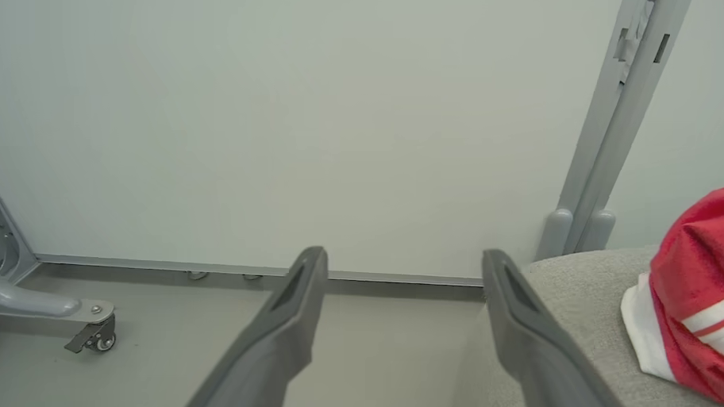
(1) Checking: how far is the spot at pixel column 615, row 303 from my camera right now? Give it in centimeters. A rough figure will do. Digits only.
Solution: 28
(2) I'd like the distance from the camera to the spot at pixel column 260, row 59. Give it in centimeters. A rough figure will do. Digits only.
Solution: 54
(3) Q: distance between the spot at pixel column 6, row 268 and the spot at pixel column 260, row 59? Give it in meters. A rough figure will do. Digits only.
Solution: 0.62
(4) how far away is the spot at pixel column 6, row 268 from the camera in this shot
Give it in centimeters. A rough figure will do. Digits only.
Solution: 72
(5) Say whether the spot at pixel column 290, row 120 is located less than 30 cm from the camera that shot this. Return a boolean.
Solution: false
